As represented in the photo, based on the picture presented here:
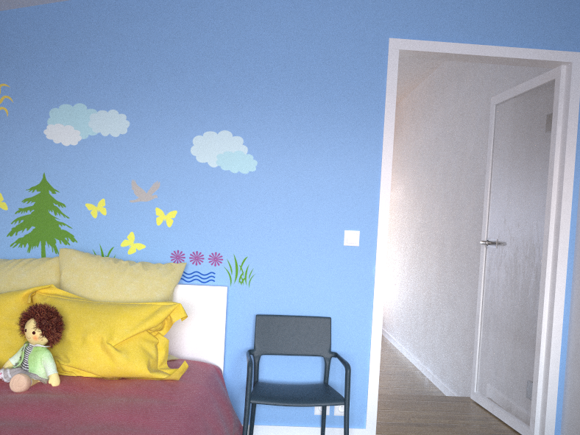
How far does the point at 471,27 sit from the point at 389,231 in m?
5.50

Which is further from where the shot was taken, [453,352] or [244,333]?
[453,352]

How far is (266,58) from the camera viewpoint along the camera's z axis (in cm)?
340

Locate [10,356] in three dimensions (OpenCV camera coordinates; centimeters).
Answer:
(-114, 57, 267)

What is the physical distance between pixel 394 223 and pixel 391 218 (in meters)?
0.23

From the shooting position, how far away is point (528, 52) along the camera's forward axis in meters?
3.44

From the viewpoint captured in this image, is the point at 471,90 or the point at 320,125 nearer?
the point at 320,125

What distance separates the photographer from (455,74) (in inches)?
237

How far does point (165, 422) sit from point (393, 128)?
76.2 inches

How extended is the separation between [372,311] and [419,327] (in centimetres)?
353

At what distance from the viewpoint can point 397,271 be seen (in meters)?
8.13

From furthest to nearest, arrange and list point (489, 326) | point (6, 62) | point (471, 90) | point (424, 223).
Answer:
point (424, 223), point (471, 90), point (489, 326), point (6, 62)

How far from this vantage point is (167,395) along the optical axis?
2.49 m

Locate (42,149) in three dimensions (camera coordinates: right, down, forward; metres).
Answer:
(-1.25, -0.34, 3.36)

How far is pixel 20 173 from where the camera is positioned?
11.0ft

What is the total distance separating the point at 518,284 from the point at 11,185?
287cm

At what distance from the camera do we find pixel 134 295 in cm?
301

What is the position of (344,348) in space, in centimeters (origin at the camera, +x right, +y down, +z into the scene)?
(29, 69, 340)

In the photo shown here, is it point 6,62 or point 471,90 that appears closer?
point 6,62

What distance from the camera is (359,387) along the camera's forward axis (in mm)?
3398

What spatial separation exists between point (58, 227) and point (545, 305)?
261 centimetres

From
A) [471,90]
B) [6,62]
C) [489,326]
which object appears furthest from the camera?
[471,90]

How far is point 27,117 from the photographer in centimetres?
336
